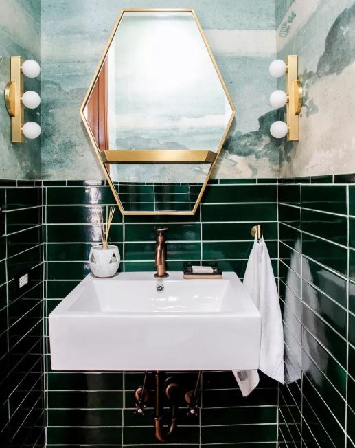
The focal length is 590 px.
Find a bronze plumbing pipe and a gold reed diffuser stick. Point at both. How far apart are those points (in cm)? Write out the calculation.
Bronze plumbing pipe: pixel (159, 410), depth: about 203.5 cm
Gold reed diffuser stick: pixel (105, 225), depth: about 224.0 cm
Gap in the image plane: about 66.8 cm
Depth gap = 224.0 - 203.5 = 20.5 cm
Straight-line distance = sqrt(gap in the image plane^2 + depth gap^2) = sqrt(66.8^2 + 20.5^2) = 69.9 cm
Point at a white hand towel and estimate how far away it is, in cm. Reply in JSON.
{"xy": [269, 319], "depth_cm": 212.2}
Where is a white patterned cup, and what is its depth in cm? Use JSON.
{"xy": [104, 260], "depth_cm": 212.2}
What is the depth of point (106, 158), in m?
2.134
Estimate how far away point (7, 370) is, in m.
1.970
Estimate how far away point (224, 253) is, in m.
2.246
